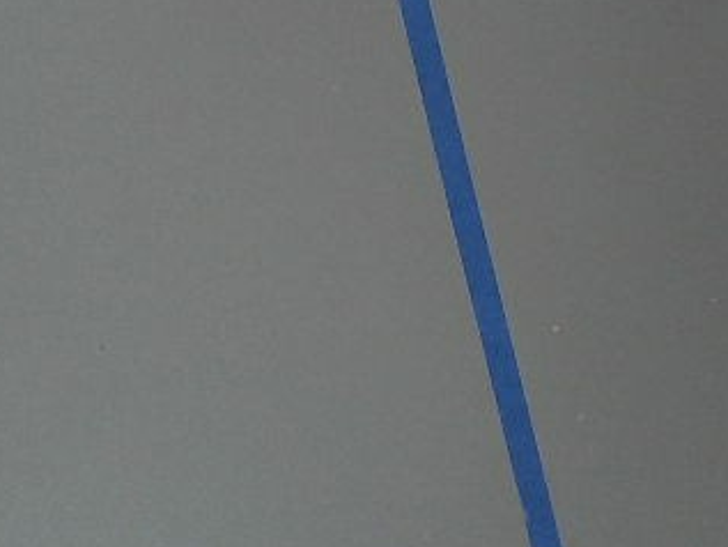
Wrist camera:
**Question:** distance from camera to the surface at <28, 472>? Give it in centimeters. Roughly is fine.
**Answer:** roughly 39 cm

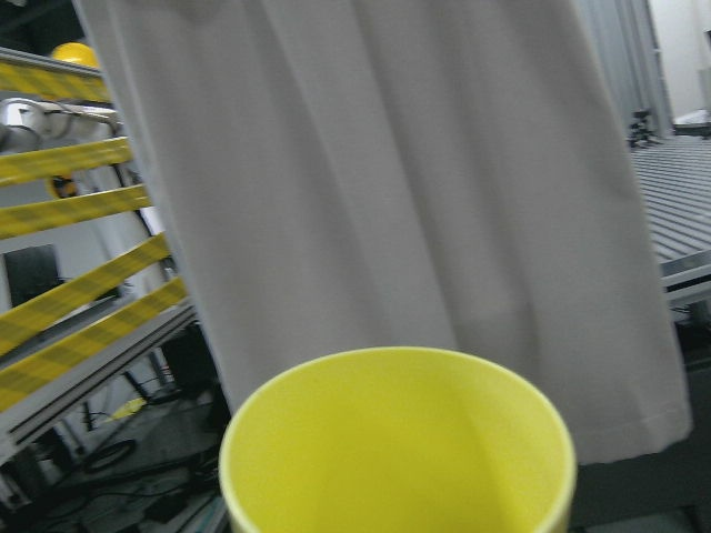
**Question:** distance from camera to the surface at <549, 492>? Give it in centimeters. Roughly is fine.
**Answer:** roughly 11 cm

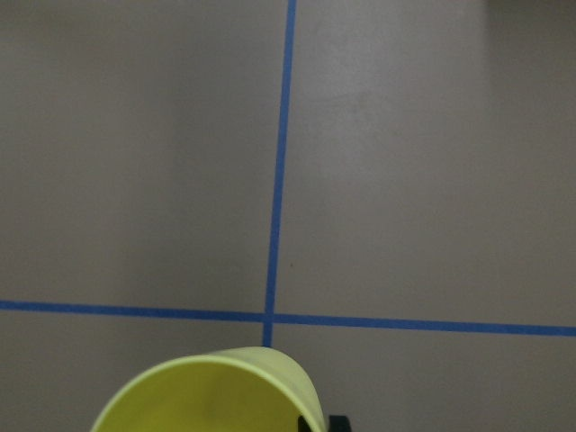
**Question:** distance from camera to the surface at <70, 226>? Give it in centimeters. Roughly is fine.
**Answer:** roughly 46 cm

